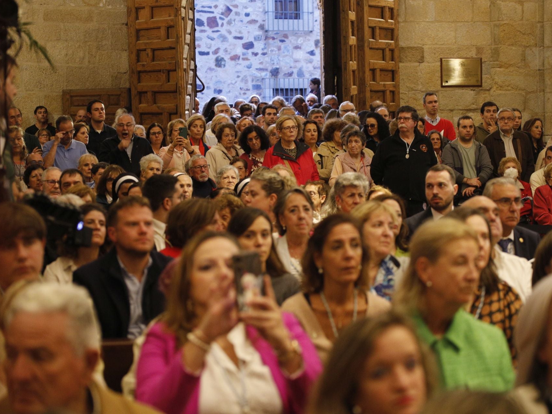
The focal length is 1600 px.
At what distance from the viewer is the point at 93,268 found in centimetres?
750

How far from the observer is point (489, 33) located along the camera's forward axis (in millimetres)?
26281

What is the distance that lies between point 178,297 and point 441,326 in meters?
0.99

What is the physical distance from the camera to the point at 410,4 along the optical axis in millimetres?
25896

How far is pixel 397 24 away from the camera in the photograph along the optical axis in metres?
25.7

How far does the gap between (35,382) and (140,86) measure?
18.7 metres

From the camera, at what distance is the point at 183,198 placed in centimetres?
1182

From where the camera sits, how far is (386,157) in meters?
16.8

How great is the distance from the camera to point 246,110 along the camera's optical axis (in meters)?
23.5

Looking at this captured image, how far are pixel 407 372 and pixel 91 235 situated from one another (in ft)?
10.9

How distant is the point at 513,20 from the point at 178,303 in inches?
852

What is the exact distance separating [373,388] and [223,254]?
4.39ft

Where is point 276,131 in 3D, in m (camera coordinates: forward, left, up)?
(18.72, 0.00, 0.88)

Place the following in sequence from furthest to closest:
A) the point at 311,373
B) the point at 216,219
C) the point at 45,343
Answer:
1. the point at 216,219
2. the point at 311,373
3. the point at 45,343

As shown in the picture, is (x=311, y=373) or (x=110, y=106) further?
(x=110, y=106)

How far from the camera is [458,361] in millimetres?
5405

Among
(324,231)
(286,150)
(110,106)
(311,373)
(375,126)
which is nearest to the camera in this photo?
(311,373)

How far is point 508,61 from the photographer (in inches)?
1041

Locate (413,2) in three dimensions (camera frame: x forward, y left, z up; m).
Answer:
(25.91, -2.22, 3.30)

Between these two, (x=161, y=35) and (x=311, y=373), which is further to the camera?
(x=161, y=35)

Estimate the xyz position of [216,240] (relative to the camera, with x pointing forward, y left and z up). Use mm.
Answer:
(5375, 200, -113)

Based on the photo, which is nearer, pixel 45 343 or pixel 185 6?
pixel 45 343

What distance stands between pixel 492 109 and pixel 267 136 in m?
5.70
